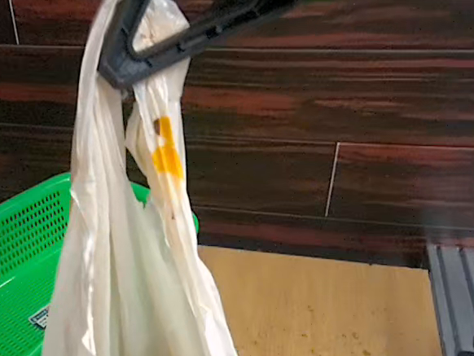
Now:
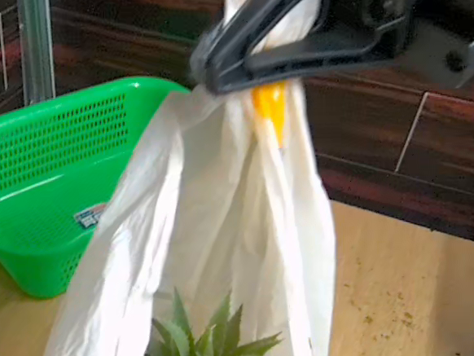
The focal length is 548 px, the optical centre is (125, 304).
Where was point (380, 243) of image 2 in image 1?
[326, 287]
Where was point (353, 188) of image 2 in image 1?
[292, 238]
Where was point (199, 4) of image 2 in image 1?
hidden
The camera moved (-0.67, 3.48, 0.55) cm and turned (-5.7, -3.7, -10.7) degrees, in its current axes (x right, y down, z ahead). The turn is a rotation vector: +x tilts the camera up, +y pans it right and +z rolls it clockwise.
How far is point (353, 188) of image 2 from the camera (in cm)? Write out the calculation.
Same point in image 1: (292, 238)
Lens distortion: small, but non-square pixels can throw off triangulation
Estimated depth ~ 79.7 cm
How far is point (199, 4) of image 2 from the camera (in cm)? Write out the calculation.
Same point in image 1: hidden, so can't triangulate
Estimated depth ~ 74.9 cm
